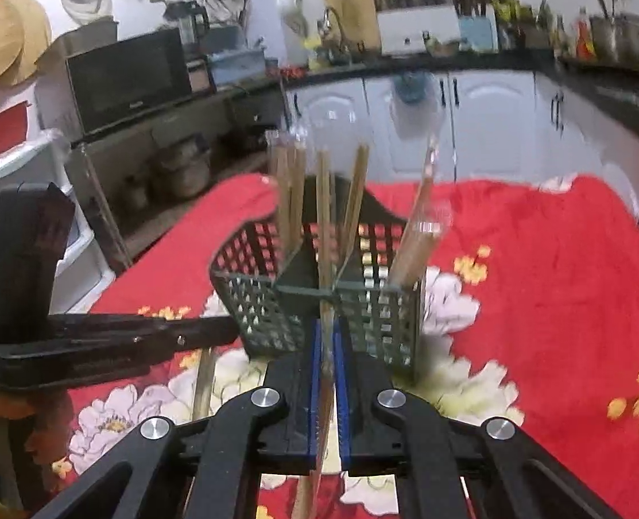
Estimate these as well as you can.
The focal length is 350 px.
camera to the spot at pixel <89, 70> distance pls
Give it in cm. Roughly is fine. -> 75 cm
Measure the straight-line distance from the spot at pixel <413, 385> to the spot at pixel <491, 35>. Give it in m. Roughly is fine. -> 2.03 m
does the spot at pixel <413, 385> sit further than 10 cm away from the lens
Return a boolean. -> True
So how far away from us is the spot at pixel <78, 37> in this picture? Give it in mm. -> 708 mm
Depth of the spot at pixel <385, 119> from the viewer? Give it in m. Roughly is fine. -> 1.59 m
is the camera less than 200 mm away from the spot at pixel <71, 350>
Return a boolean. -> True
